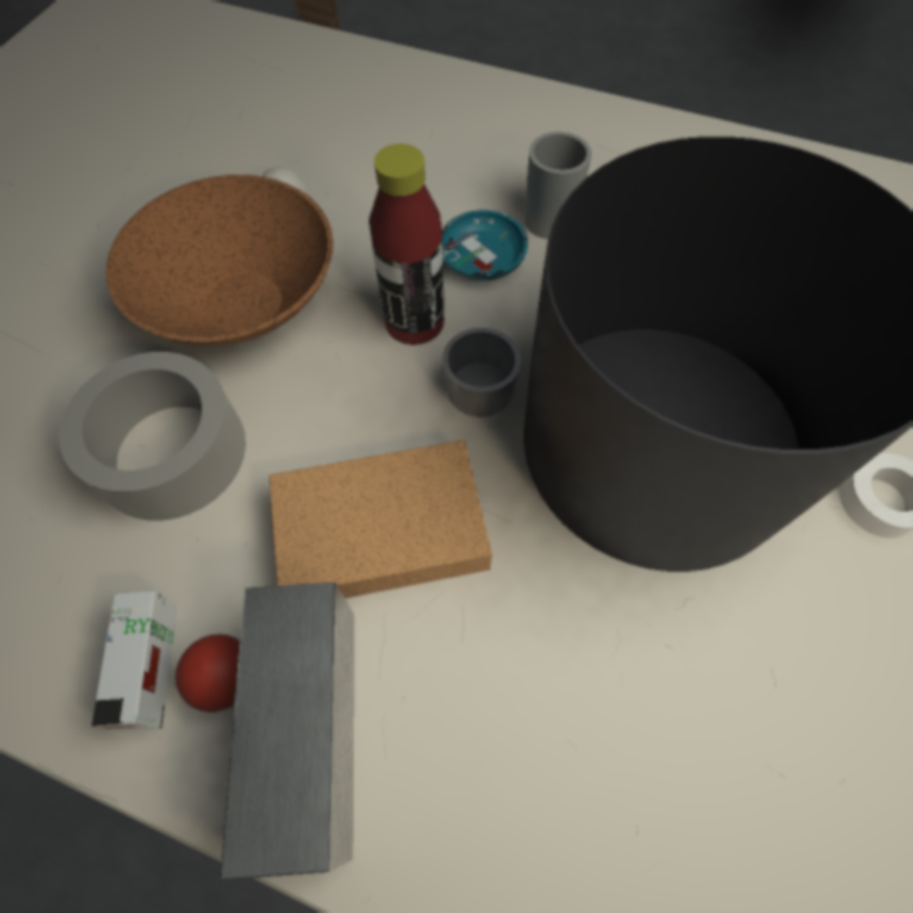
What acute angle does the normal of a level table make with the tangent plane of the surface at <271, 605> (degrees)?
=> 90°
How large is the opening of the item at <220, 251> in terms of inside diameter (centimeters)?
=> 16 cm
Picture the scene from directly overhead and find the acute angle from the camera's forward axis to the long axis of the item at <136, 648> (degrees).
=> 3°
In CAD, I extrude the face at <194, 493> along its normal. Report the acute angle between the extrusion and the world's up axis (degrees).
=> 90°
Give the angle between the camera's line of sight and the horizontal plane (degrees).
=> 62°
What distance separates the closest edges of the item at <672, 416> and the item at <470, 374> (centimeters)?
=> 1 cm
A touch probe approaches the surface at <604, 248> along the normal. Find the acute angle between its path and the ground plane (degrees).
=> 1°
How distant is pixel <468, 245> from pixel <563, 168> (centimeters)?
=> 10 cm
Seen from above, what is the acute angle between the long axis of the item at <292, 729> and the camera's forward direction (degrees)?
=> 3°
